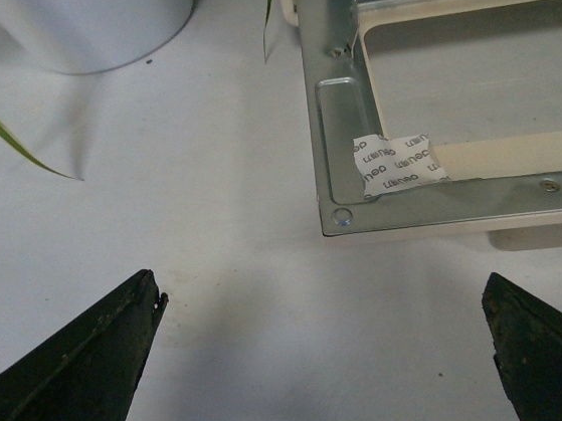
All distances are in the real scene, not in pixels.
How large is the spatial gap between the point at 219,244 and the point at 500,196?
0.399 feet

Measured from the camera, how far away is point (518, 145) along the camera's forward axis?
0.15 m

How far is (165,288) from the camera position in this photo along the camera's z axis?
0.606 feet

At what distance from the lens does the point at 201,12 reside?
324 millimetres

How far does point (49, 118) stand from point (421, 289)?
0.854ft

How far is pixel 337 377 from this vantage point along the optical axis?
154 millimetres

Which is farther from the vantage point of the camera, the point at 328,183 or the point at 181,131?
the point at 181,131

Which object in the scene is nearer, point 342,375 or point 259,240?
point 342,375

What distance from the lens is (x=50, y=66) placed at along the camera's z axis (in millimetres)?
293

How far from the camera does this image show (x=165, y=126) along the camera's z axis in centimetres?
25.1

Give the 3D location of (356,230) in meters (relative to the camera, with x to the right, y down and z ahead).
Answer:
(0.026, 0.007, 0.141)

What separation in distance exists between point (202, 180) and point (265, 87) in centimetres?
8.1

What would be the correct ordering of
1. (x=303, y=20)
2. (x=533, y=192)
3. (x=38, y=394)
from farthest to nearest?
(x=303, y=20)
(x=533, y=192)
(x=38, y=394)

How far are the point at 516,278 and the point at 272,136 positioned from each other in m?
0.14

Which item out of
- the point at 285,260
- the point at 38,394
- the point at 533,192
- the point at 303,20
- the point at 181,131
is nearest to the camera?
the point at 38,394

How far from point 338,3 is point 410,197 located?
135 mm

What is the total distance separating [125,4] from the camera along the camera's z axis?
26.0 cm

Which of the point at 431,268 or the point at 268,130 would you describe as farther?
the point at 268,130

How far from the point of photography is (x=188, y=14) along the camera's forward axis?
0.31m

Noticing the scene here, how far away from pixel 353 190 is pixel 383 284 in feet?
0.16

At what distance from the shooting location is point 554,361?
78 mm

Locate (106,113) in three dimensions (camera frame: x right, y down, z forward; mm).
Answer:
(-117, -65, 267)

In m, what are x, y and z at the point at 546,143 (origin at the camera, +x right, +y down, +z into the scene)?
(0.101, -0.026, 0.153)
